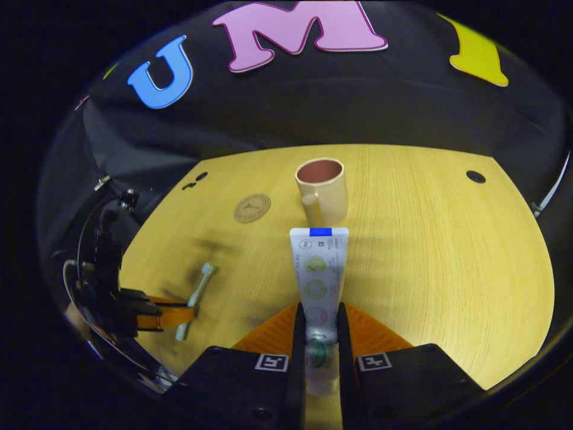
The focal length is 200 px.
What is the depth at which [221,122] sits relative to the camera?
1.770ft

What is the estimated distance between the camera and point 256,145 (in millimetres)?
631

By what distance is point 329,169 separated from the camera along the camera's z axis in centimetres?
32.1

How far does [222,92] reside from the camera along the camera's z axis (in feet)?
1.356

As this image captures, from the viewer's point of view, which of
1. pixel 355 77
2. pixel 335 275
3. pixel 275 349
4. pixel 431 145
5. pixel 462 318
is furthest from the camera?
pixel 431 145

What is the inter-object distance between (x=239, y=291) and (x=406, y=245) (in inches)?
11.12

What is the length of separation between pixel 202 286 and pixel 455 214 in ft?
1.630

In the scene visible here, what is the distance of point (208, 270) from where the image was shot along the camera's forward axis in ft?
1.078

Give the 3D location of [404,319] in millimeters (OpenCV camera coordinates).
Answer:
(144, 153, 175)

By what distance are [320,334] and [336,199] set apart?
22.8 centimetres

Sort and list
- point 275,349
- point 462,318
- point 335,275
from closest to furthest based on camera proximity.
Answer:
point 275,349 < point 335,275 < point 462,318

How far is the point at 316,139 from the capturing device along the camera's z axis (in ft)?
1.749

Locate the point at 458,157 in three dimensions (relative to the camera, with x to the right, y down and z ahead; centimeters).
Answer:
(47.8, -19.8, 36.0)

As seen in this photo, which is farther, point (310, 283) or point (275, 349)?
point (310, 283)

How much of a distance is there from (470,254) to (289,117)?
0.552 meters

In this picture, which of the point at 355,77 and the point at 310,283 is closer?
the point at 310,283

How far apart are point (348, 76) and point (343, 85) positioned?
2.9cm

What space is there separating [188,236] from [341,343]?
1.486ft

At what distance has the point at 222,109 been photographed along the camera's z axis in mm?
478

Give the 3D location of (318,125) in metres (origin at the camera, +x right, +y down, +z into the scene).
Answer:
(0.079, -0.284, 0.475)

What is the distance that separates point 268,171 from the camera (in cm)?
54.5

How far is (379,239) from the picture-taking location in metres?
0.277

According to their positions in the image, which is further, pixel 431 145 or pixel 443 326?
pixel 431 145
